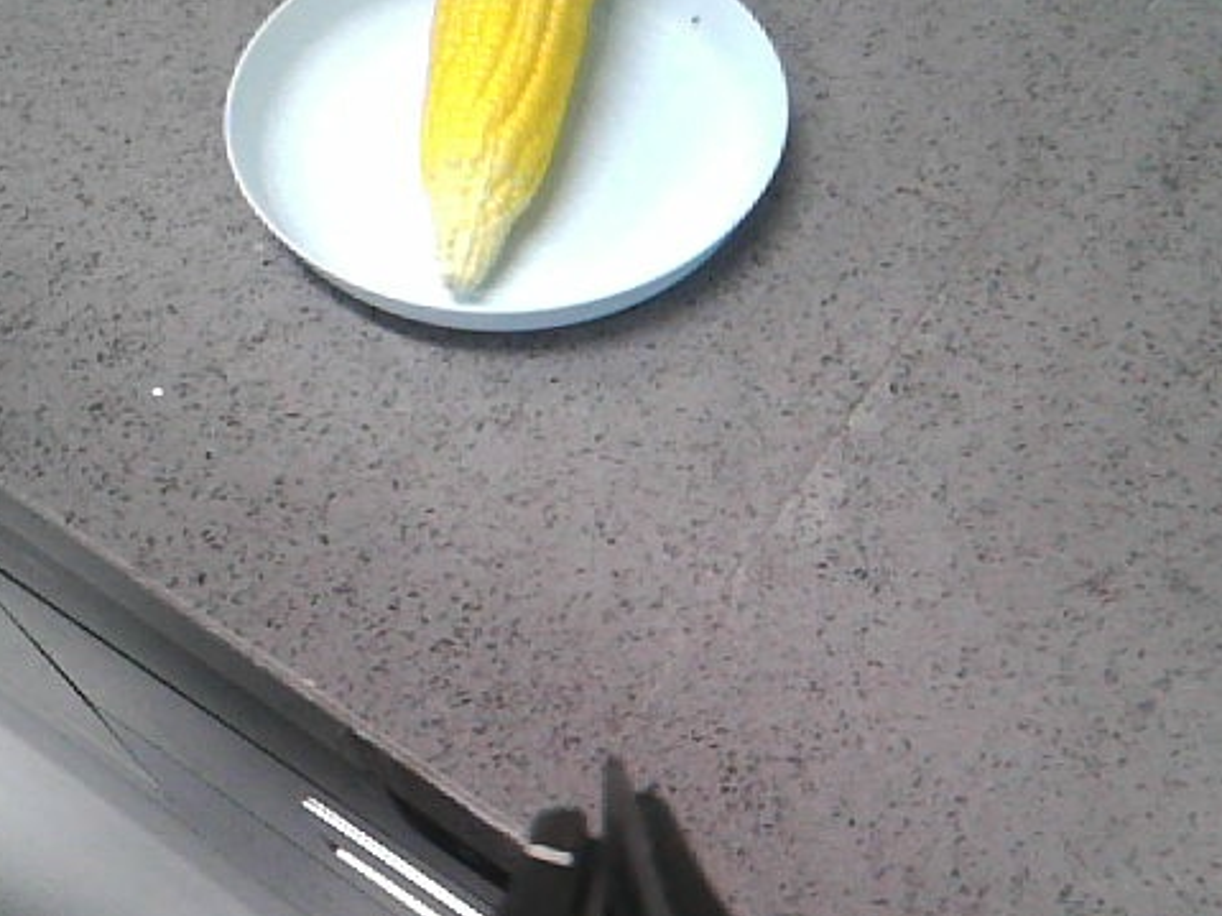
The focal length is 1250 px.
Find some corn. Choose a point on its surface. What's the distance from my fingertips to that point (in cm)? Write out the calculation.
Where the fingertips would meet: at (618, 902), depth ~ 11.7 cm
Corn: at (506, 31), depth ~ 39.0 cm
Ahead = object depth - fingertip depth = 39.0 - 11.7 = 27.3 cm
Right of the fingertips ~ -2.8 cm
Down from the fingertips ~ -19.4 cm
Distance = sqrt(ahead**2 + right**2 + down**2) = sqrt(27.3**2 + (-2.8)**2 + (-19.4)**2) = 33.6 cm
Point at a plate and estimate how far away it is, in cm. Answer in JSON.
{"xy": [677, 121], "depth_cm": 43.5}
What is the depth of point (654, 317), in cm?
39.6
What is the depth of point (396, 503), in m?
0.361
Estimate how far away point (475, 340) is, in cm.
39.1
